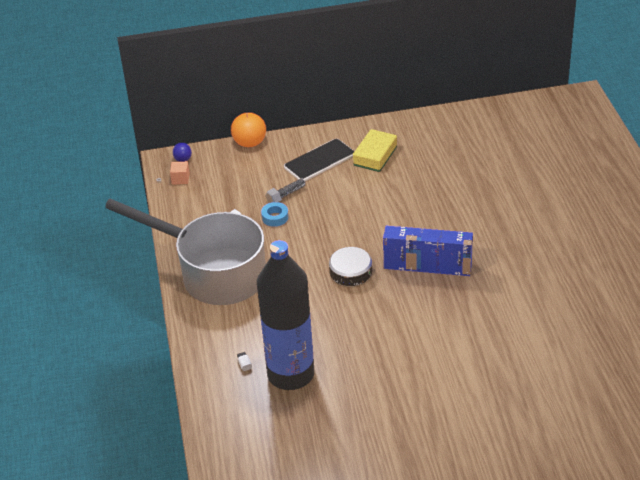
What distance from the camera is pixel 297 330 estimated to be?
2225mm

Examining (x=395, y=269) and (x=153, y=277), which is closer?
(x=395, y=269)

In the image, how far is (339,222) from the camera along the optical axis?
8.720ft

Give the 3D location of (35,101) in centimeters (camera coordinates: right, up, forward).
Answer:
(-97.7, 47.5, 439.7)

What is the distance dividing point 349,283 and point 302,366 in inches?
10.68

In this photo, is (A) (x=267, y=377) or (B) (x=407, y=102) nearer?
(A) (x=267, y=377)

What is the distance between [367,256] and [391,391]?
0.327m

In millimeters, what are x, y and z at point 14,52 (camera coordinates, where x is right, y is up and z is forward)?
(-1105, 678, 4633)

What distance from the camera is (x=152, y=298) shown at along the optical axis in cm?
364.1

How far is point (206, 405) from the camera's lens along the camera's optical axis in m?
2.302

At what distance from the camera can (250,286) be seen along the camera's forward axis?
2.488m

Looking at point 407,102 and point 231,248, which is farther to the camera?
point 407,102

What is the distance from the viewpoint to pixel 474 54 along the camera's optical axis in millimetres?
3118

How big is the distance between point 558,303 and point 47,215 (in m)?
1.982

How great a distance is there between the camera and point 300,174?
277.0 centimetres

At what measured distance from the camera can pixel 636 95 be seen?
4.253 meters

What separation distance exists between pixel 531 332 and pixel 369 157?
1.912 feet
